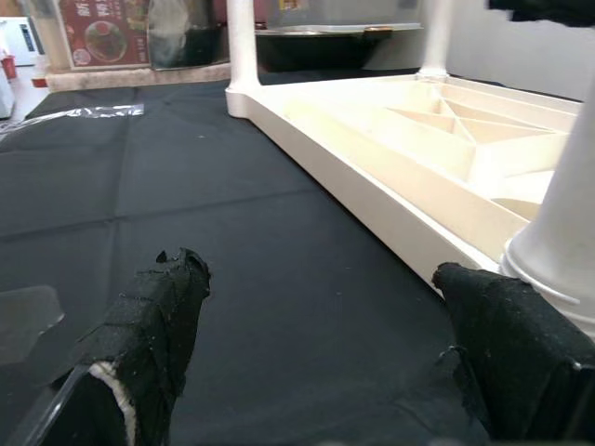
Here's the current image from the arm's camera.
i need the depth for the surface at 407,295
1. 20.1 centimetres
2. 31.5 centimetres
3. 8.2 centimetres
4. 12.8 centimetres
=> 1
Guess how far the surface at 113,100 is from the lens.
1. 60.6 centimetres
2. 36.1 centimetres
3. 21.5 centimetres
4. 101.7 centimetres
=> 1
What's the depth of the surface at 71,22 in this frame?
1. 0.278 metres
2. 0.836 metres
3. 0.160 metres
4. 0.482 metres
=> 2
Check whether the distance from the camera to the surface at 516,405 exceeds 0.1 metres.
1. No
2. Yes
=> 1
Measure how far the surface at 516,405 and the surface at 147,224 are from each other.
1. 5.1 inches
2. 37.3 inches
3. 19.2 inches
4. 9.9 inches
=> 4
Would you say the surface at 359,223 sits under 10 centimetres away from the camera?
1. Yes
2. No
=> 2
